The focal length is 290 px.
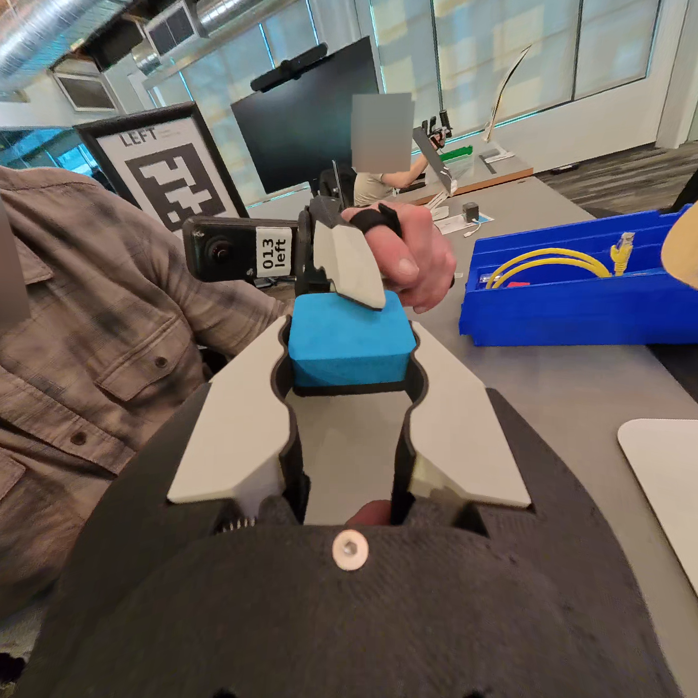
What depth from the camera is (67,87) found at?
392.0cm

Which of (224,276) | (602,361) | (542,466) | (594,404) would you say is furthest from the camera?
(602,361)

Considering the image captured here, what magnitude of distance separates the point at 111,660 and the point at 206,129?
0.900 metres

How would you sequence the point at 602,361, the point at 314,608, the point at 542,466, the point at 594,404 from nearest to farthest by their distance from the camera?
the point at 314,608 < the point at 542,466 < the point at 594,404 < the point at 602,361

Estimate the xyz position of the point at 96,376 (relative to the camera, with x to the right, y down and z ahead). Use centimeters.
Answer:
(-26.8, 2.9, 31.2)

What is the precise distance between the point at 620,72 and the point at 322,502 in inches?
220.74

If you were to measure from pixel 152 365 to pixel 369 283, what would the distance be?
0.340 meters

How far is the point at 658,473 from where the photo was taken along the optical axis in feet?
0.808

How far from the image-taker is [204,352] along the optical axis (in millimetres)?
491

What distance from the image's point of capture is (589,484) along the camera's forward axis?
0.846ft

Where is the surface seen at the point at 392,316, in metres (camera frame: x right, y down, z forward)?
(0.019, -0.014, 0.126)

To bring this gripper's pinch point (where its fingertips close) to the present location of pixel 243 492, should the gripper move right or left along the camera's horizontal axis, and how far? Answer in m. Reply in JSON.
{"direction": "left", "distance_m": 0.023}

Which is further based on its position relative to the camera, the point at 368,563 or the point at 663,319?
the point at 663,319

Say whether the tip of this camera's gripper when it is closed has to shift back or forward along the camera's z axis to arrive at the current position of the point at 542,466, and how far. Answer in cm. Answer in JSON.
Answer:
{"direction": "back", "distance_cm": 8.5}

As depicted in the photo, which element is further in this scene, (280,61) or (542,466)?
(280,61)

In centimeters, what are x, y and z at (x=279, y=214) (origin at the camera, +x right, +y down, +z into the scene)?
(-110.0, -213.9, 465.0)

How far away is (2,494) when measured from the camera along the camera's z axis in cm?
22.8

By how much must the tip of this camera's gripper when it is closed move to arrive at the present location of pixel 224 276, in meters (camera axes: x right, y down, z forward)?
(-0.095, -0.040, 0.070)

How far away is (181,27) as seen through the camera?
3414mm

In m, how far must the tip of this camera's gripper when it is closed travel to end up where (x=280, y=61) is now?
5.570

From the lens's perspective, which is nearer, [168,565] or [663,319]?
[168,565]

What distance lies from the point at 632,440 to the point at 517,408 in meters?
0.098

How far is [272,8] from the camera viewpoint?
143.19 inches

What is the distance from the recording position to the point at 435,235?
0.209 meters

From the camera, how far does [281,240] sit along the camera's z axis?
0.234 meters

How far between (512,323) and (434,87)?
16.317 ft

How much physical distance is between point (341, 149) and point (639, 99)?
11.722 feet
